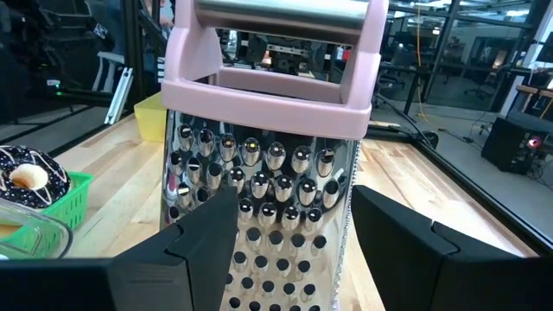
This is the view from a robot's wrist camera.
1. how much further forward from the jaw tips to the donut at [35, 180]
149 mm
2. From the jaws, how far left or right is the donut at [35, 180]?
Left: 245 mm
